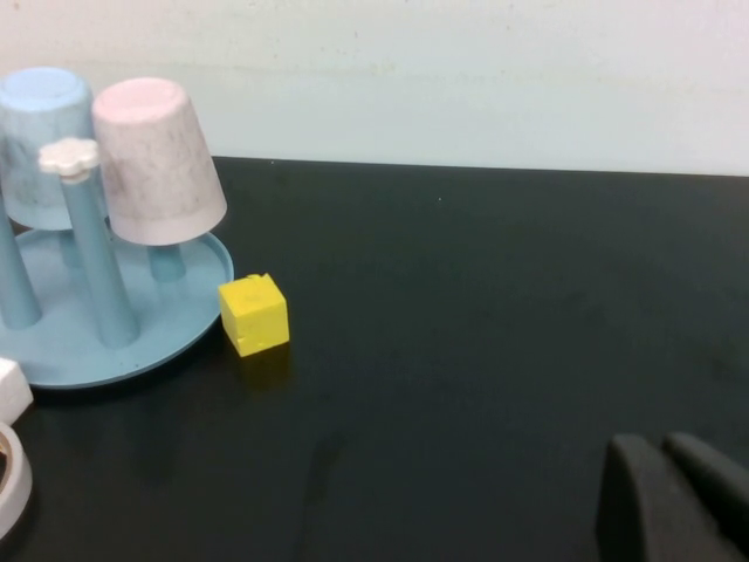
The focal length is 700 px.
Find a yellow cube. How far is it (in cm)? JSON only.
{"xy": [254, 314], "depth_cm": 38.1}
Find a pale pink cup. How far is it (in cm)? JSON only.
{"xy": [157, 162], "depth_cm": 36.5}
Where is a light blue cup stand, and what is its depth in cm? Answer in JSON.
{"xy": [130, 345], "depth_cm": 38.9}
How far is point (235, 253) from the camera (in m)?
0.46
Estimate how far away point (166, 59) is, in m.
0.52
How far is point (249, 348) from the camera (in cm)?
39.1
